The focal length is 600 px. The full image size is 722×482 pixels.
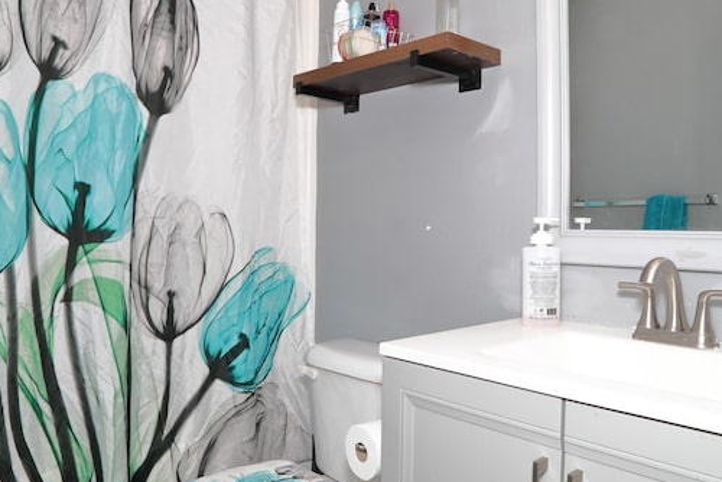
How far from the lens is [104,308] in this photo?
1537 mm

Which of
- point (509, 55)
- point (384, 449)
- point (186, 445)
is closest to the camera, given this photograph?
point (384, 449)

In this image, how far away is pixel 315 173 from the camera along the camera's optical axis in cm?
195

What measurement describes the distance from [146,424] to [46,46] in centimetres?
101

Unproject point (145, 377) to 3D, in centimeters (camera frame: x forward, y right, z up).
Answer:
(163, -58, -37)

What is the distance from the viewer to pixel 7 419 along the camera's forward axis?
1437 mm

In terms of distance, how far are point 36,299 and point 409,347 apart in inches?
37.9

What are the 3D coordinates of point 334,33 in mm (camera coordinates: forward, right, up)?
(1681, -75, 581)

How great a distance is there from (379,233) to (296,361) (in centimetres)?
52

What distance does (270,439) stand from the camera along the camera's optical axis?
1863mm

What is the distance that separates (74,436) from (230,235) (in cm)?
65

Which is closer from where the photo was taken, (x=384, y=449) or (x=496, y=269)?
(x=384, y=449)

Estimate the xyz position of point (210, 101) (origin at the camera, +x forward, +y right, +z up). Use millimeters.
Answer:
(1700, -428, 395)

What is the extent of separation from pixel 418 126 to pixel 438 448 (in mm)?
906

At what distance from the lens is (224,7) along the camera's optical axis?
5.65 feet

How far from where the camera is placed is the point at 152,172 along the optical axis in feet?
5.28

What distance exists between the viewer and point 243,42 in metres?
1.75

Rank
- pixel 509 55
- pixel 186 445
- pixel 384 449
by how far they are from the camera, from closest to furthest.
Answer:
1. pixel 384 449
2. pixel 509 55
3. pixel 186 445

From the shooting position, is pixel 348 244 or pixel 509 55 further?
pixel 348 244

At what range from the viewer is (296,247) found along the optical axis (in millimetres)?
1923

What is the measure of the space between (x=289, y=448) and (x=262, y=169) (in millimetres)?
875

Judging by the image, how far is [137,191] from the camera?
1.59 meters

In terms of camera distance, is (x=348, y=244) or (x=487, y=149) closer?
(x=487, y=149)
